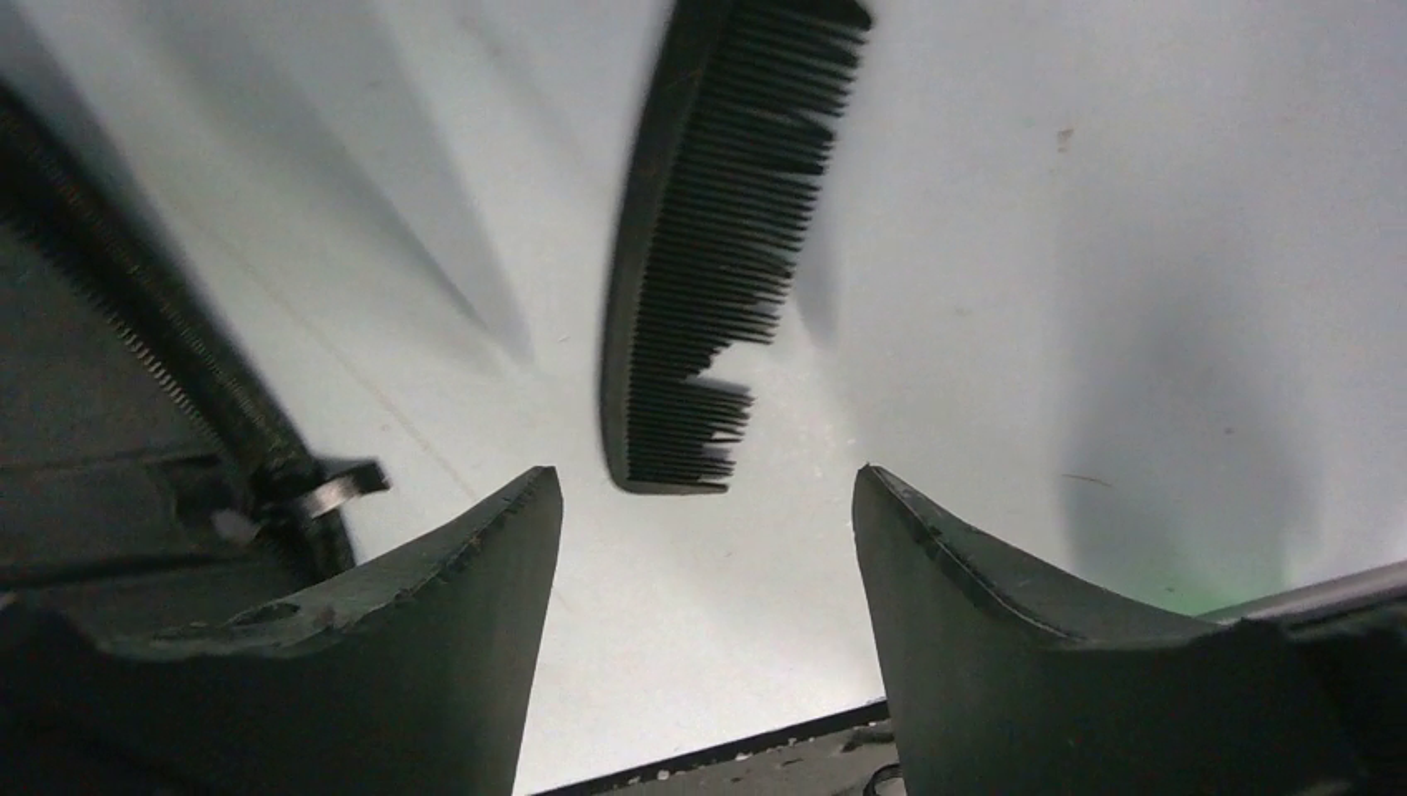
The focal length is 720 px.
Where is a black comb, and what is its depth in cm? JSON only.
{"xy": [759, 57], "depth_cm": 12.3}
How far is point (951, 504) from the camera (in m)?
0.191
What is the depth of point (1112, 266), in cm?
15.0
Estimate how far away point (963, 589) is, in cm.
8.7
